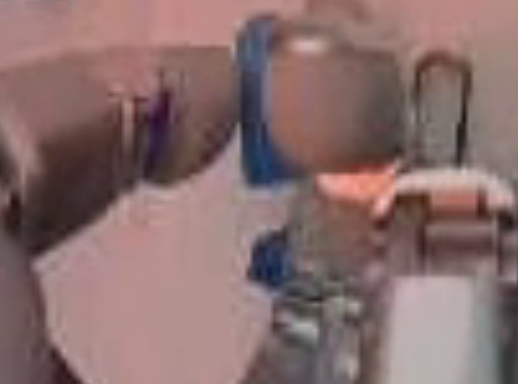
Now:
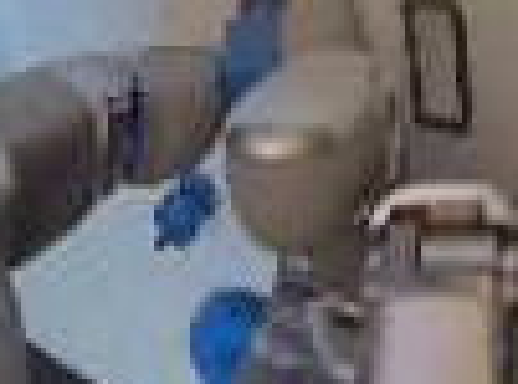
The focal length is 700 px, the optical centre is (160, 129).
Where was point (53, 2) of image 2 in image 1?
[221, 5]
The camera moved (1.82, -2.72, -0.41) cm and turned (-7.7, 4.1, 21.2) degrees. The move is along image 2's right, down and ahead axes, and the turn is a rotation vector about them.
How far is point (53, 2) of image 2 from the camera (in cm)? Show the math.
Same point in image 1: (221, 5)
Lens distortion: too large to triangulate
Depth ≈ 20.0 cm
